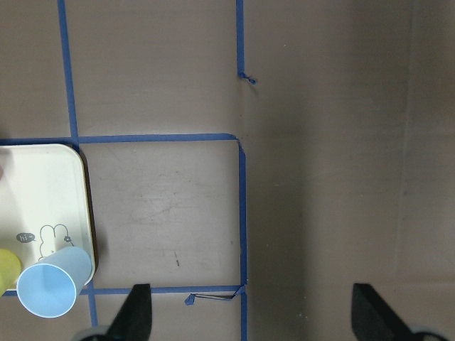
[INFO] the cup located at <50, 285> horizontal offset from tool tip: 27.4 centimeters left
[INFO] depth at the cup located at <50, 285>: 47.5 centimeters
